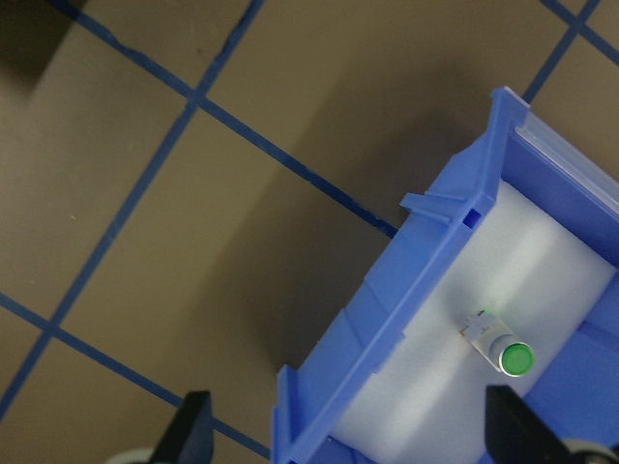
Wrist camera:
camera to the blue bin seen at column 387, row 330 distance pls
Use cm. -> 26.5 centimetres
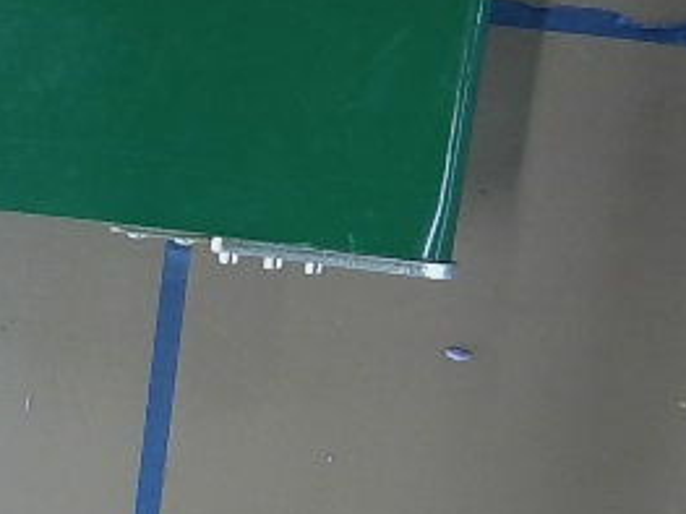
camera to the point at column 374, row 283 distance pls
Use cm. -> 47.0 centimetres
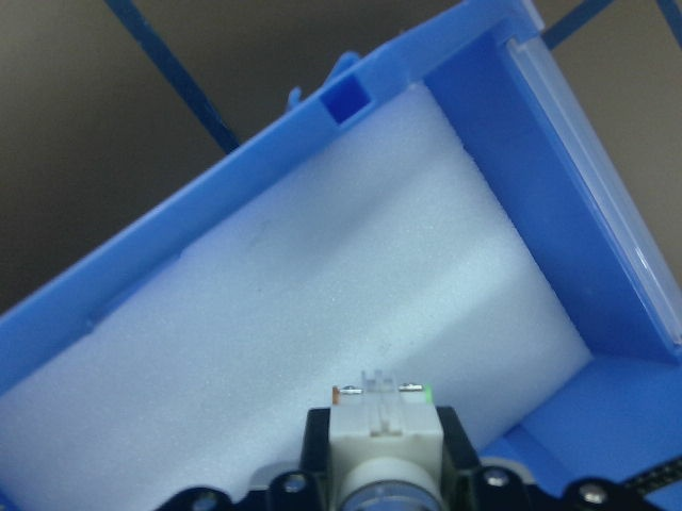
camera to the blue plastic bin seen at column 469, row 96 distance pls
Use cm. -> 23.2 centimetres
